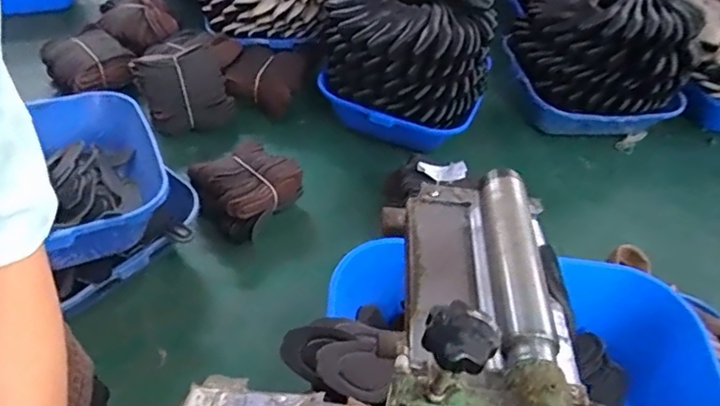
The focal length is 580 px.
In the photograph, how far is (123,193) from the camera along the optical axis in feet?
4.890

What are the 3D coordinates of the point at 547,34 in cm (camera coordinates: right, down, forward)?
(63.0, -56.5, 197.4)

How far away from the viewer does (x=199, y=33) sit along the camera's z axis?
2.124m

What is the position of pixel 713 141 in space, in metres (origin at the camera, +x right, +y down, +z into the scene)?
(1.238, -0.214, 2.079)

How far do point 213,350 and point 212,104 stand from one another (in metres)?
0.914

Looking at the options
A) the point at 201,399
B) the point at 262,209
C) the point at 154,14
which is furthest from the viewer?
the point at 154,14

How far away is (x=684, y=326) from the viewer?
874mm

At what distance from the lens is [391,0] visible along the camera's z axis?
1760mm

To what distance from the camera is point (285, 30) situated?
6.921 ft

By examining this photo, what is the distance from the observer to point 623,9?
1778 millimetres

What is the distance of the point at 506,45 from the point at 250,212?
1.246 m

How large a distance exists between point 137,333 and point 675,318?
115.6cm

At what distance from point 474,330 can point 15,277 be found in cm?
24.1

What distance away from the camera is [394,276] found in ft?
3.065

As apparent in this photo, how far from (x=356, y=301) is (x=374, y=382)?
299mm

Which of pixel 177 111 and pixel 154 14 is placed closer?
pixel 177 111

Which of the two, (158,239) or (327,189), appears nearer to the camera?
(158,239)

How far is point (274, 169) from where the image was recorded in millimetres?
1666

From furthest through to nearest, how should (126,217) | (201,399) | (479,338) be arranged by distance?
(126,217) → (201,399) → (479,338)

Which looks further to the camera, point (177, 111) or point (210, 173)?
point (177, 111)

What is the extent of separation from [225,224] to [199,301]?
0.221 metres

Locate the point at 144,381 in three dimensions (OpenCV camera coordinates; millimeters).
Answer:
(-508, 421, 1360)

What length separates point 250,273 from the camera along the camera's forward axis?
1.571 metres
